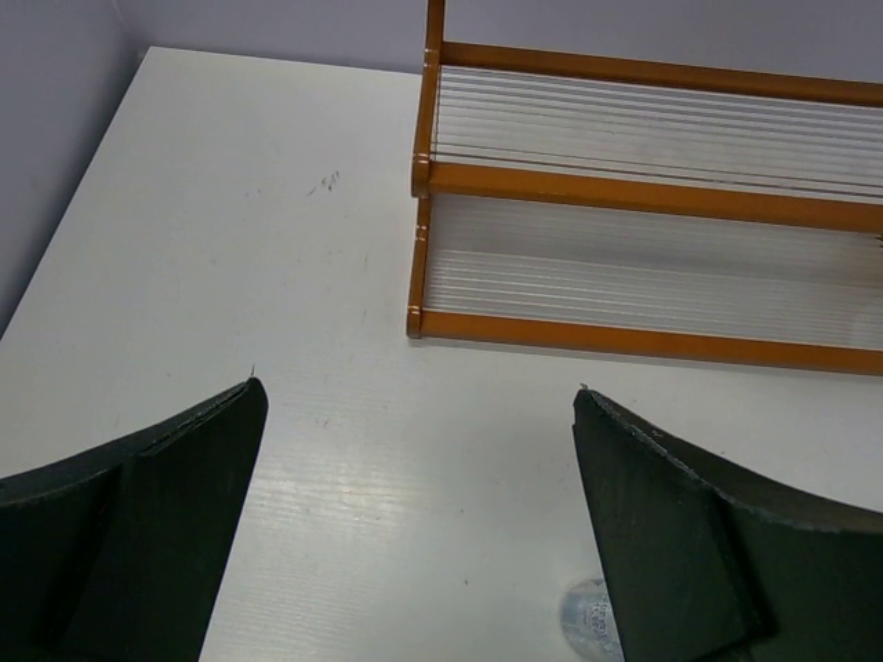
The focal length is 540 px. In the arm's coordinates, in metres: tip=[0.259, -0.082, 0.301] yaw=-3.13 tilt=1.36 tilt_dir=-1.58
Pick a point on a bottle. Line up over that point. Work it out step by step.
Bottle: at (587, 610)
Going straight down, the gripper lands at: (400, 535)
Gap right in the picture ~ 0.137 m
Gap up in the picture ~ -0.050 m
Picture right, in the arm's axes = (cos(yaw), sin(yaw)) = (cos(-3.13), sin(-3.13)) = (-1.000, -0.012)
Picture up, in the arm's axes = (-sin(yaw), cos(yaw)) = (0.012, -1.000)
Move = gap right * picture right + gap up * picture up = 0.137 * (-1.000, -0.012) + (-0.050) * (0.012, -1.000) = (-0.138, 0.048) m
New position = tip + move = (0.259, -0.082) + (-0.138, 0.048) = (0.121, -0.034) m
Distance to move = sqrt((-0.138)**2 + 0.048**2) = 0.146 m
Already lined up (within 0.02 m)? 0.146 >= 0.02, so no
